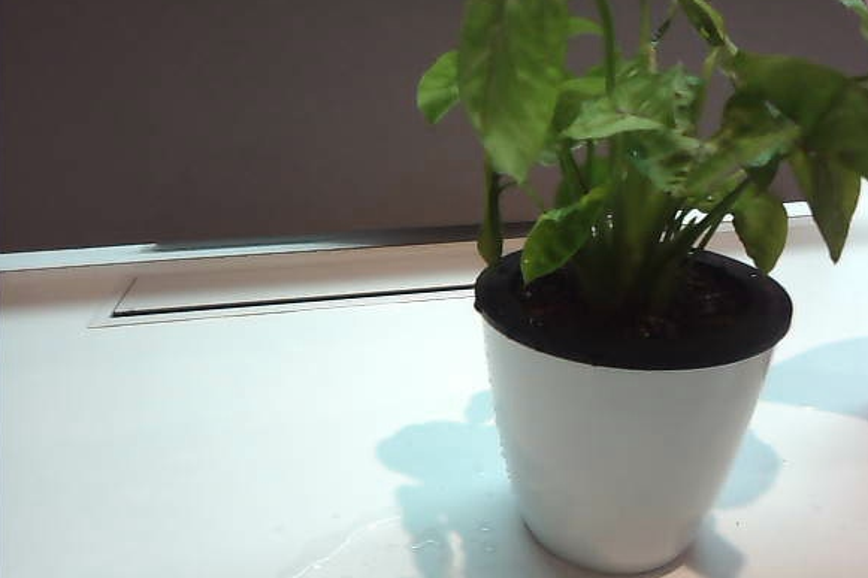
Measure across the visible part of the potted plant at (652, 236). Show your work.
Real span ≈ 17.0 cm
Opposite edges: (422, 81), (786, 327)
Span in pixels = √((786 - 422)² + (327 - 81)²) = 439 px
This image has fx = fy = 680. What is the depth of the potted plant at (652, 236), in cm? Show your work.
Depth = focal length × real span / span in pixels = 680 × 17.0 / 439 = 26.3 cm
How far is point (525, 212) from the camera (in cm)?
73.6
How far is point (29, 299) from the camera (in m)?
0.599
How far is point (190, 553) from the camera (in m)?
0.327
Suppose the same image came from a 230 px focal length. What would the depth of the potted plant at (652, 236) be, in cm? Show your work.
Depth = focal length × real span / span in pixels = 230 × 17.0 / 439 = 8.9 cm
